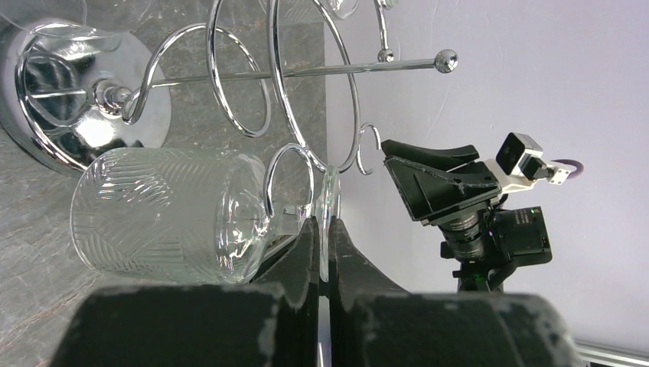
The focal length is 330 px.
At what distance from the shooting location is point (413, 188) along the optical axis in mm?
370

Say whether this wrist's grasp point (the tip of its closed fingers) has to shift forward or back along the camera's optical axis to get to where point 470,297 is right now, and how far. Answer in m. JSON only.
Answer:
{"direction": "back", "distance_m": 0.116}

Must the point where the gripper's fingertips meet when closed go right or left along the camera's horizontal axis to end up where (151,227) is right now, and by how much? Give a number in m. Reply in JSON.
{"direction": "left", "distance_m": 0.073}

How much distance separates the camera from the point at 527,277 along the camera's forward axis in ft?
2.483

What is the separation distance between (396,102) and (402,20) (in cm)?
18.0

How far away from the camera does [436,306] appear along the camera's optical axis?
0.107 feet

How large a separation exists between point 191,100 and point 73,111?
0.149 m

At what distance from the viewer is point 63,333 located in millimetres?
287

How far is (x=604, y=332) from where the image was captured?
0.720 metres

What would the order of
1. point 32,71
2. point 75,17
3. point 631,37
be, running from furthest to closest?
point 631,37
point 75,17
point 32,71

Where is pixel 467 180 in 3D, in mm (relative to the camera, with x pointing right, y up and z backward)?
(150, 5, -363)

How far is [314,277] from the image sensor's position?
84 millimetres

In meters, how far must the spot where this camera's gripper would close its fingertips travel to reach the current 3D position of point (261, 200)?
0.033

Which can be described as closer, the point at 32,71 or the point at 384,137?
the point at 32,71

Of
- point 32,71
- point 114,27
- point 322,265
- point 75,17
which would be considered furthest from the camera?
point 114,27

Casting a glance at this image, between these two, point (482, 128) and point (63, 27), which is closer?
point (63, 27)

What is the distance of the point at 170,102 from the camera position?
362 millimetres

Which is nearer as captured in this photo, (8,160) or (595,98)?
(8,160)

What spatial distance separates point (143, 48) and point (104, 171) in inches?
9.23

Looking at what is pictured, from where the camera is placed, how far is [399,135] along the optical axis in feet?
2.610

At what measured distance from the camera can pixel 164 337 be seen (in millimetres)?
30

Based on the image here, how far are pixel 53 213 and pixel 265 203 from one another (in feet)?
0.769

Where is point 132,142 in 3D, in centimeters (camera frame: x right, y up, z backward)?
(-19.4, 4.1, -32.2)

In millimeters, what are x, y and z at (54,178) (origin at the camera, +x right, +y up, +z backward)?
(-232, 5, -276)

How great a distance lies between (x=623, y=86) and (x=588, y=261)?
36.0cm

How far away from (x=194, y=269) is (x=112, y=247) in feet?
0.123

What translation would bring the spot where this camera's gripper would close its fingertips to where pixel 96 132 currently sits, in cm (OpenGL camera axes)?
(-20.4, 6.4, -14.1)
